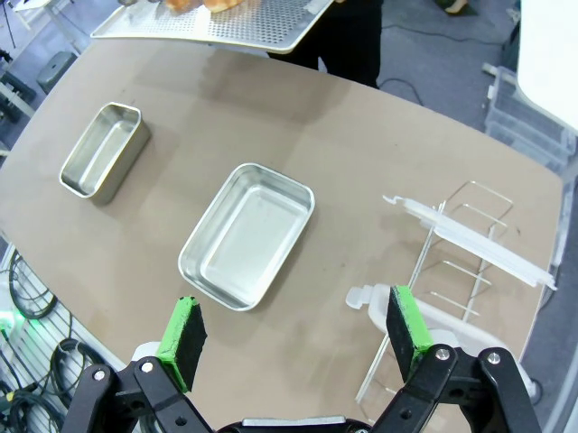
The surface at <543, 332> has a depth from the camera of 43 inches.
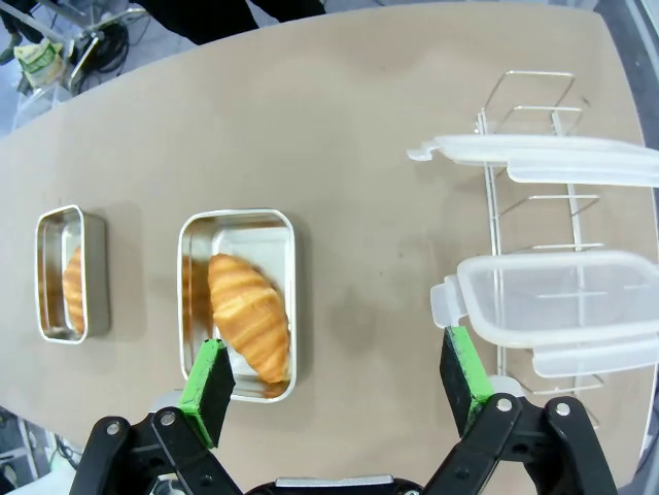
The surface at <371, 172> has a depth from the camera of 15 inches.
